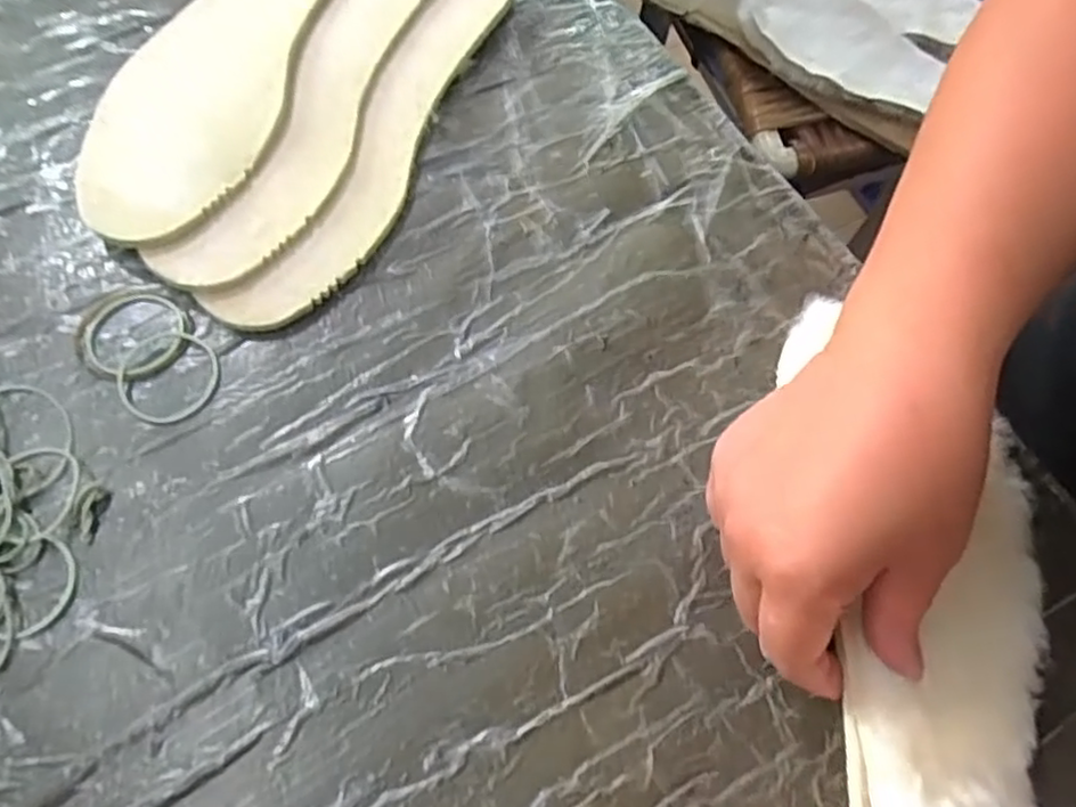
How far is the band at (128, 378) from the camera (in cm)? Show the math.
Endpoints: (115, 377), (221, 377)
Actual size ≈ 4.6 cm
Apparent size = 221 − 115 = 106 px
Focal length ≈ 760 px
Distance = focal length × actual size ÷ apparent size = 760 × 4.6 ÷ 106 = 33.0 cm
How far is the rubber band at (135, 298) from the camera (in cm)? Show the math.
Endpoints: (77, 331), (193, 331)
Actual size ≈ 5.1 cm
Apparent size = 193 − 77 = 116 px
Distance = focal length × actual size ÷ apparent size = 760 × 5.1 ÷ 116 = 33.4 cm
